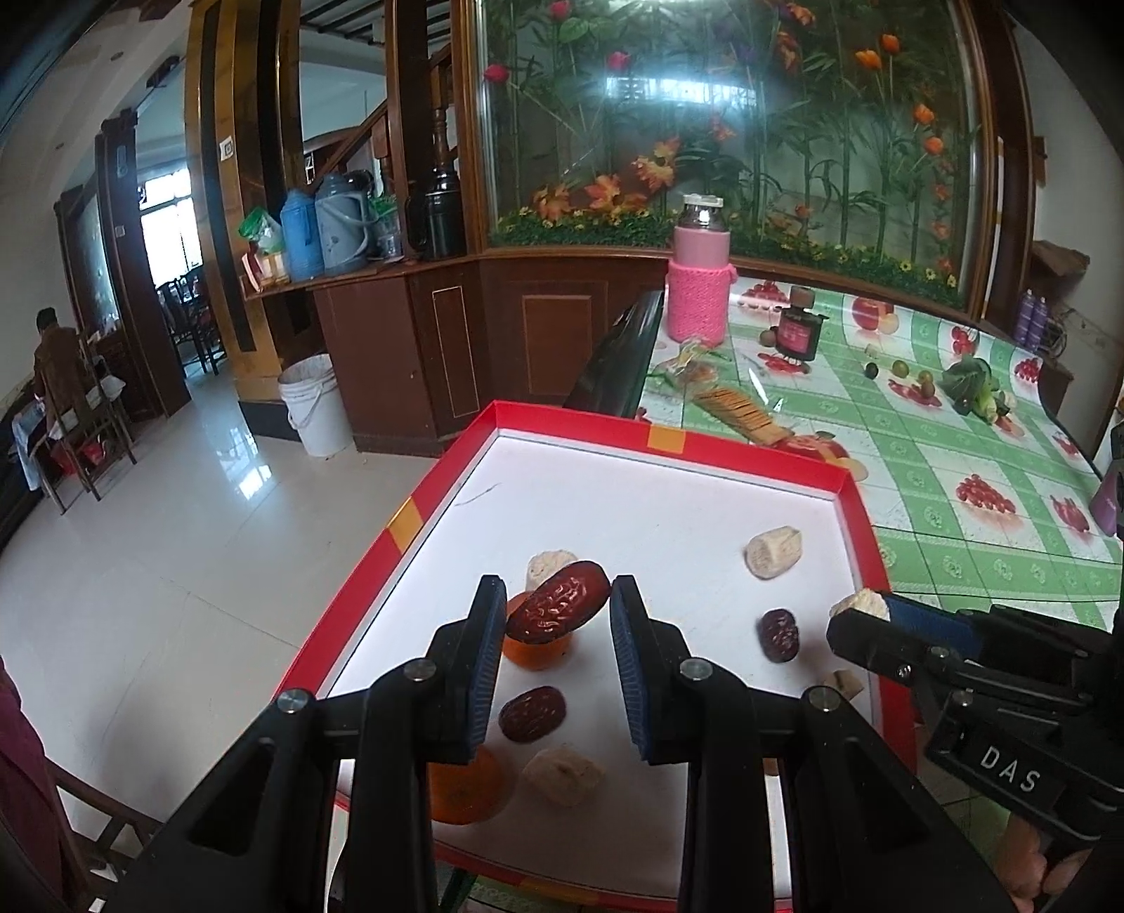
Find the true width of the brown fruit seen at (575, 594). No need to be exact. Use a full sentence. Width-wise, the brown fruit seen at (575, 594) comes in at 15 mm.
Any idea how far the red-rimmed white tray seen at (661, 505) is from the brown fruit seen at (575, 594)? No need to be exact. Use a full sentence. As the crow flies, the red-rimmed white tray seen at (661, 505) to the brown fruit seen at (575, 594) is 160 mm.
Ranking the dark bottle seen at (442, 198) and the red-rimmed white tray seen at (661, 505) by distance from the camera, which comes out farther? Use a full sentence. Given the dark bottle seen at (442, 198) and the red-rimmed white tray seen at (661, 505), the farther one from the lens is the dark bottle.
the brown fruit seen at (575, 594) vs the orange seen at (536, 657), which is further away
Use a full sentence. Of the two, the brown fruit seen at (575, 594) and the orange seen at (536, 657), the farther is the orange.
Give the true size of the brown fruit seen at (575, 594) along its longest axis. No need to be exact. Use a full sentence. The overall length of the brown fruit seen at (575, 594) works out to 31 mm.
